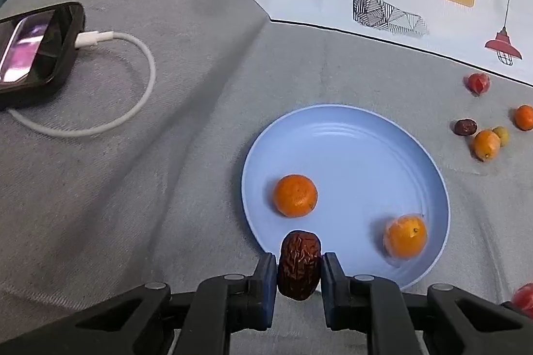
[request] Tapping the charging phone on its left edge sends it which way, away from the centre or toward the centre of the image?
[reply] Toward the centre.
[request] Counting items across the picture from one side, which side, left or right, should you count from for the yellow fruit at (x=486, y=144) to be counted after the charging phone?
[reply] Left.
[request] Is it untrue that the yellow fruit at (x=486, y=144) is not left of the orange at (x=295, y=194)?
[reply] No.
